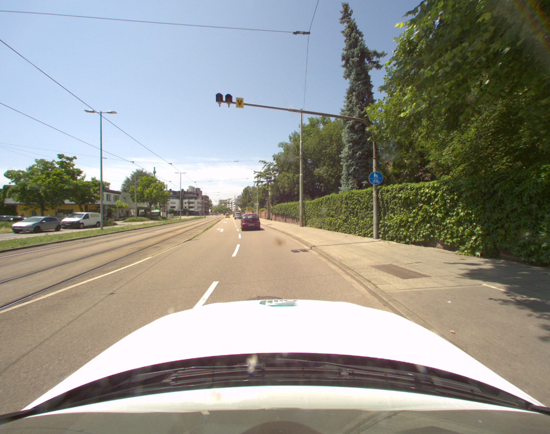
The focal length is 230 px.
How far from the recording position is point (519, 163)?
11601 millimetres

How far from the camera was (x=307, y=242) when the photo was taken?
34.6 feet

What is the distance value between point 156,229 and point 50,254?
15.1m

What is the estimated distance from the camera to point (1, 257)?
344 inches

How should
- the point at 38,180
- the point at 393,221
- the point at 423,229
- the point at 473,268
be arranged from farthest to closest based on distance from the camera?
1. the point at 38,180
2. the point at 393,221
3. the point at 423,229
4. the point at 473,268

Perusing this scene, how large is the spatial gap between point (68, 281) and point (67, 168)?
36160 mm

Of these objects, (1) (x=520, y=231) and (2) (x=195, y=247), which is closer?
(1) (x=520, y=231)

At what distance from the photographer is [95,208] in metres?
50.3

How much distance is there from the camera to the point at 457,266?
216 inches

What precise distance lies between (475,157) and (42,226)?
3281cm

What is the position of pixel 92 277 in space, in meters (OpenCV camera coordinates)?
(-4.61, 1.51, 5.90)

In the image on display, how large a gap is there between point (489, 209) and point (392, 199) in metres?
3.72

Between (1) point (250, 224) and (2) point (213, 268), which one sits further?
(1) point (250, 224)

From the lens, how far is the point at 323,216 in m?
16.9

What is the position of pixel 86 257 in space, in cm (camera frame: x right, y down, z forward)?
(-701, 148, 872)

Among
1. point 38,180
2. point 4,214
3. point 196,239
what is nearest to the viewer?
point 196,239

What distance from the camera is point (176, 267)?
6892 millimetres

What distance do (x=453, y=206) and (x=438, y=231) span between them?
3.14 ft

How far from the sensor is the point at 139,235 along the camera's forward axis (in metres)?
18.3

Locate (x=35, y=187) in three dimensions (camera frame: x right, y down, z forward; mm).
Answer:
(-27980, -3450, 27100)

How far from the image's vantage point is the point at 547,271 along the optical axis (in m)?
4.76

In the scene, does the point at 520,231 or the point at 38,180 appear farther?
the point at 38,180

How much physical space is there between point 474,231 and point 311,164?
1332 inches
